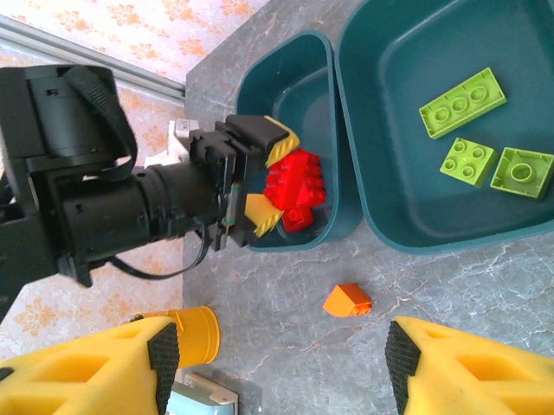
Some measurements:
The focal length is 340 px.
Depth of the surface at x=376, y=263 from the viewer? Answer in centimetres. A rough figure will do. 35 cm
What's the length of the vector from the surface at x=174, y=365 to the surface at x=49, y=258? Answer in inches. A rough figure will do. 6 in
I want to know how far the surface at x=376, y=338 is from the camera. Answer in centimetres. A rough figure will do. 34 cm
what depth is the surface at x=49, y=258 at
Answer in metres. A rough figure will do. 0.19 m
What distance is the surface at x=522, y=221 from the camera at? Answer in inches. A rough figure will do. 10 in
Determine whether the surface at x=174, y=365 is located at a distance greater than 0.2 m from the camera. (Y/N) N
